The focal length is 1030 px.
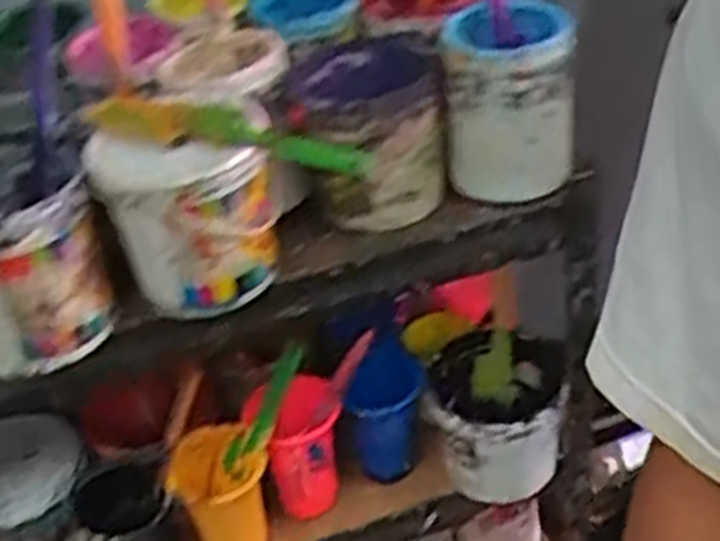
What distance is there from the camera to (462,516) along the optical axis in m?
1.002

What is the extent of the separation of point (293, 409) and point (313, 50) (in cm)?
29.7

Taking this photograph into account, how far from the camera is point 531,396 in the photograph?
95.8 centimetres

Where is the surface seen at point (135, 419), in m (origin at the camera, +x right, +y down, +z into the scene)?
(-0.216, 0.144, 0.995)

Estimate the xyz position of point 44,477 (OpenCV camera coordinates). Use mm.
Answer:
(-275, 180, 902)

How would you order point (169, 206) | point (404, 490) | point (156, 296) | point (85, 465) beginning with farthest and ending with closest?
point (404, 490), point (85, 465), point (156, 296), point (169, 206)

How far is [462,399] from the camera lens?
3.194 ft

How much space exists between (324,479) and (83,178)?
384 millimetres

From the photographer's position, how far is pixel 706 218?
0.353 metres

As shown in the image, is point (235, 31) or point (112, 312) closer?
point (112, 312)

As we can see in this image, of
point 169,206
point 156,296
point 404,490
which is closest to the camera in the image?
point 169,206

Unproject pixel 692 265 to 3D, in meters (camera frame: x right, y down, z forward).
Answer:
(0.122, -0.002, 0.376)

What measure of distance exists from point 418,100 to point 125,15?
0.228 m

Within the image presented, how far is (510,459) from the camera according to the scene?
0.908 metres

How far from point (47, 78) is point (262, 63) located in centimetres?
15.4

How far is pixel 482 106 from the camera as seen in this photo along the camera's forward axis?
728 mm

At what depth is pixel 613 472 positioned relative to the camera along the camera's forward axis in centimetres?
137.7

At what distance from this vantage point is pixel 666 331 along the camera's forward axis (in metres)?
0.418

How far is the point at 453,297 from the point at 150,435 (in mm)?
331

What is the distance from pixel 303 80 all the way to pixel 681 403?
0.461m

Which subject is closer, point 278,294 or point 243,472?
point 278,294

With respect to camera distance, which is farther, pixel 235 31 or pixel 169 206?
pixel 235 31

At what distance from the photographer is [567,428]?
3.178 ft
